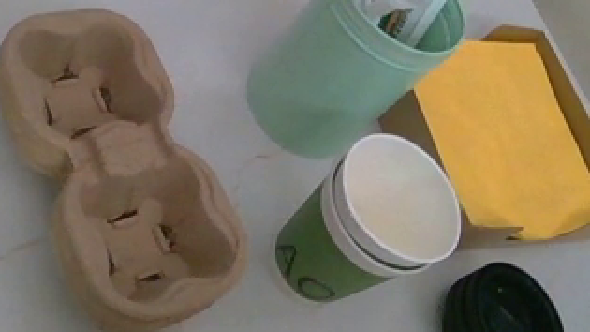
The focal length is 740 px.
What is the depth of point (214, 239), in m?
0.457
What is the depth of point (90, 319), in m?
0.426
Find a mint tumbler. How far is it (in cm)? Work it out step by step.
Location: (336, 72)
Endpoints: (300, 14), (398, 98)
Size in the image = √((398 - 300)² + (98 - 14)²) = 129 px
True size ≈ 9.7 cm
Distance = focal length · true size / size in the image = 740 · 9.7 / 129 = 55.6 cm
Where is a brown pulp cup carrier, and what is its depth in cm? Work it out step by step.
Location: (148, 235)
Endpoints: (37, 16), (186, 317)
Size in the image = √((186 - 37)² + (317 - 16)²) = 336 px
True size ≈ 21.4 cm
Distance = focal length · true size / size in the image = 740 · 21.4 / 336 = 47.1 cm
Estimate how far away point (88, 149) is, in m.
0.453
